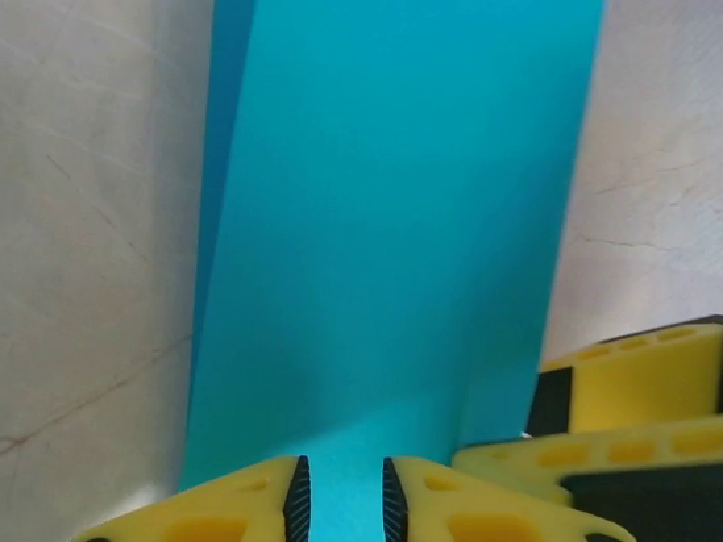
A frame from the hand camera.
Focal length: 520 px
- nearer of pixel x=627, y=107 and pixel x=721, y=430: Pixel x=721, y=430
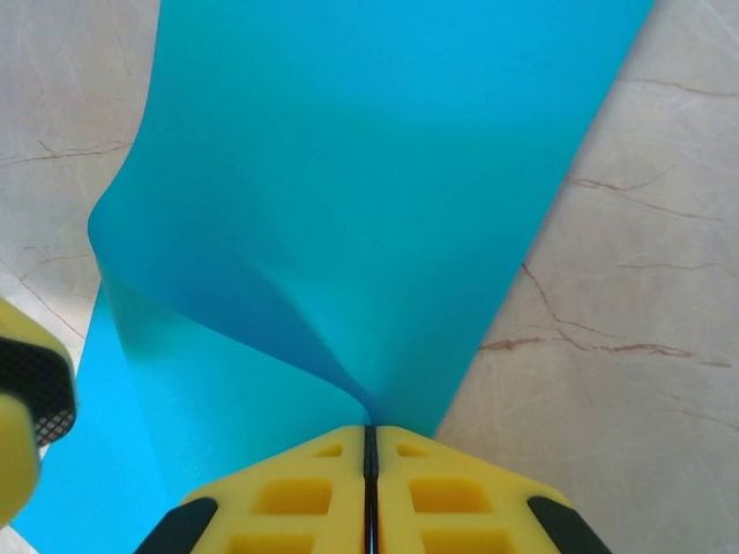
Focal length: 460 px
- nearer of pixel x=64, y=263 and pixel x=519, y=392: Pixel x=519, y=392
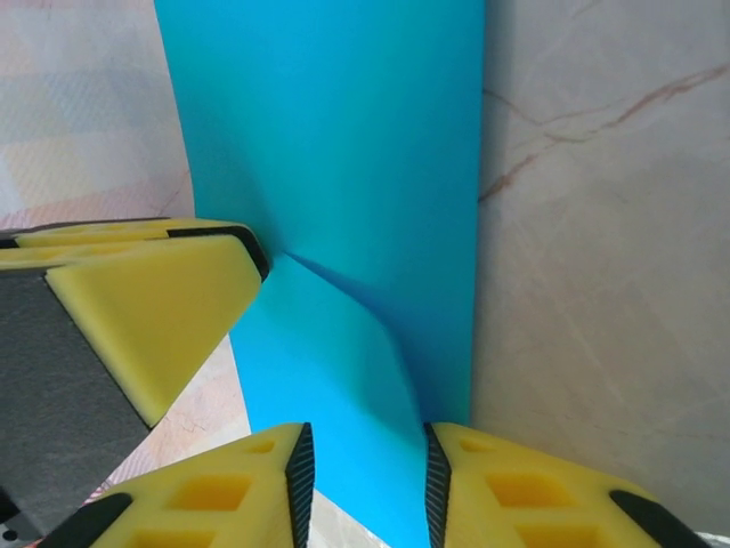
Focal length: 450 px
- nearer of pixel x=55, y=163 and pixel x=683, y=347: Pixel x=683, y=347
